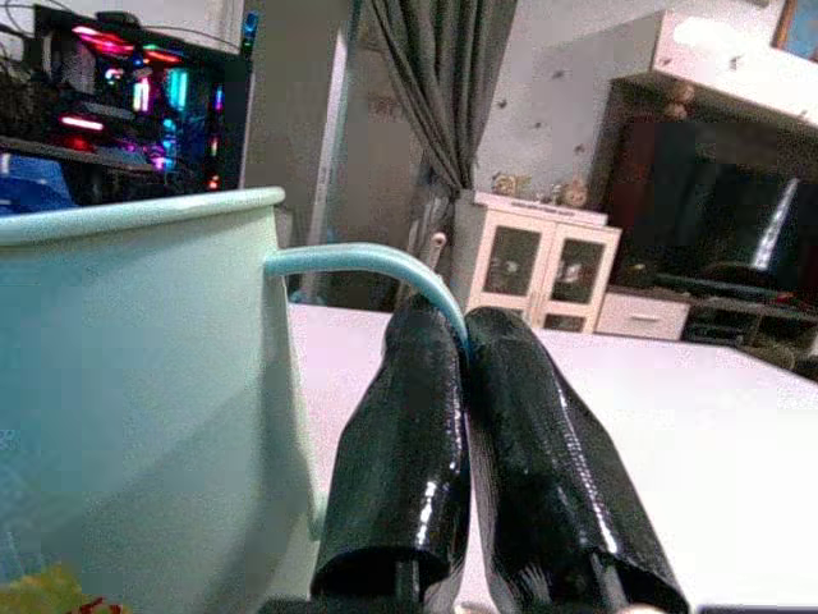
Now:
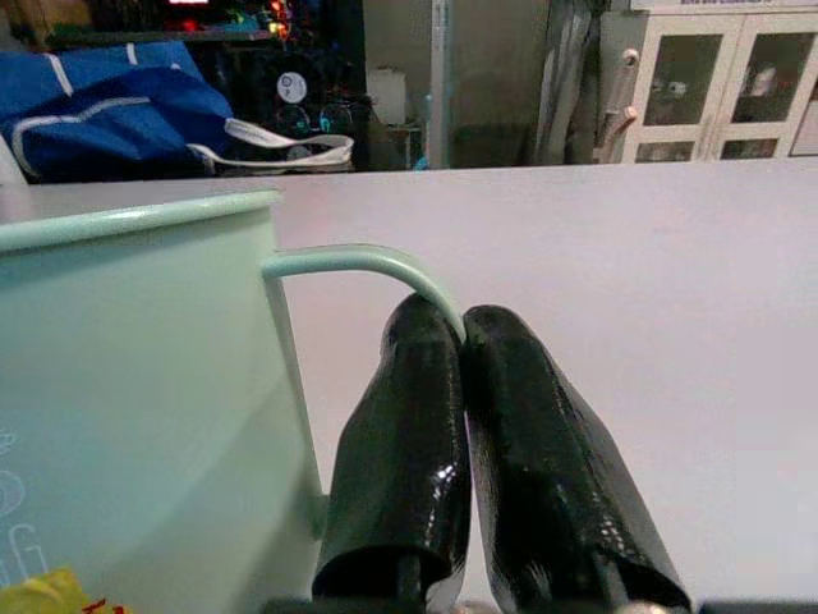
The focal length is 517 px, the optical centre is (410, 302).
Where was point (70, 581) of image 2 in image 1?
moved
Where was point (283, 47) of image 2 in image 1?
[163, 179]
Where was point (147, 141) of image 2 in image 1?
out of view
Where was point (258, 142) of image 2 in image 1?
hidden
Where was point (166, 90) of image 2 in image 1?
[30, 198]
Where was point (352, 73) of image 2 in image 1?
hidden
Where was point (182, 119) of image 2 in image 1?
hidden
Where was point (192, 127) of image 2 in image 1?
hidden
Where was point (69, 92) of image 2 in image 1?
out of view
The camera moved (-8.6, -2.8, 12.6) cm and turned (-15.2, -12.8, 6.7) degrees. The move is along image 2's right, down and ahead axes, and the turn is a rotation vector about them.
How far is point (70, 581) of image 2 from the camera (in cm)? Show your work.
Same point in image 1: it moved, so can't triangulate
Depth by eye: about 8.0 cm
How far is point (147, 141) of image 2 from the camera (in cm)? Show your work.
Same point in image 1: out of view, so can't triangulate
Depth by eye: about 56.8 cm
